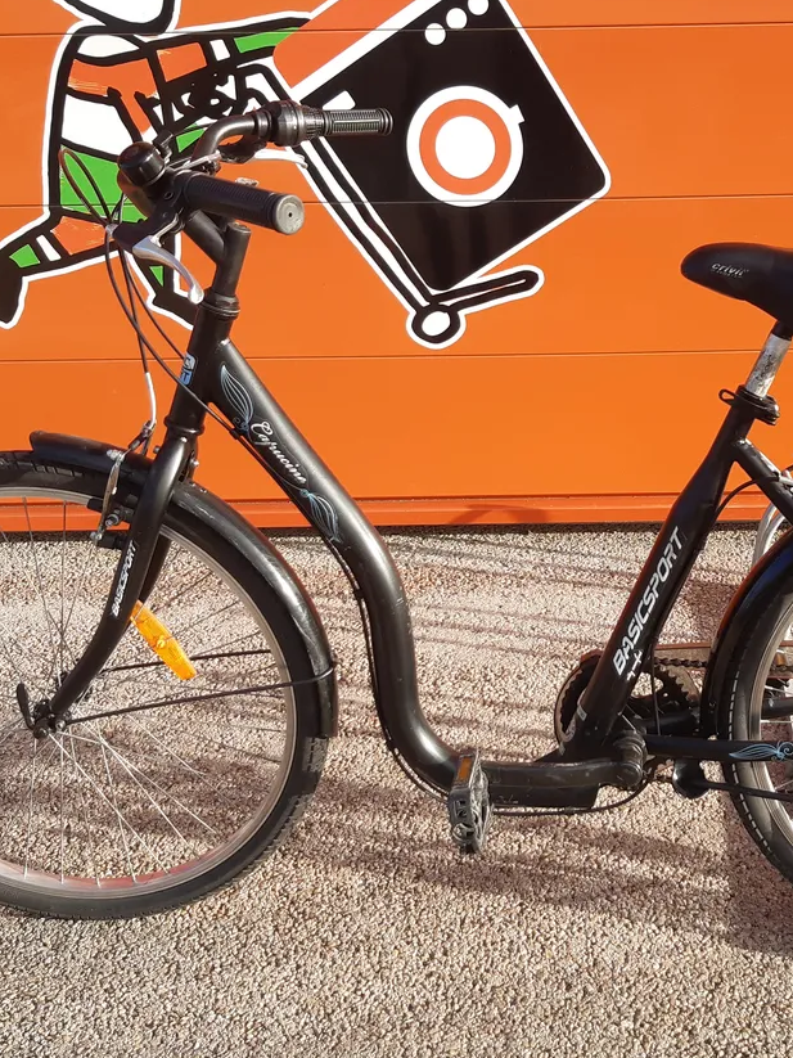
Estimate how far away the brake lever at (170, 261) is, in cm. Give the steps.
Edge pixels: (134, 244), (203, 299)
Actual span ≈ 7.3 cm
Apparent span = sqrt((203 - 134)^2 + (299 - 244)^2) = 88 px
Focal length ≈ 1230 px
Depth = focal length * actual span / apparent span = 1230 * 7.3 / 88 = 102.0 cm
